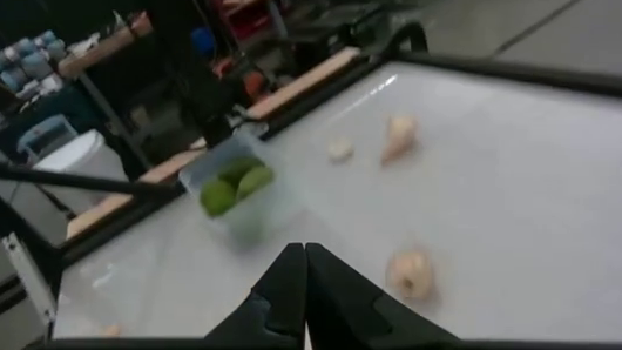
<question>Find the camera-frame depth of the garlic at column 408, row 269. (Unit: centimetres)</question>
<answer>The garlic at column 408, row 269 sits about 31.8 cm away.</answer>
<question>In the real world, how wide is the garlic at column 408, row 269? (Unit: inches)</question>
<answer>Probably around 1.4 in.</answer>
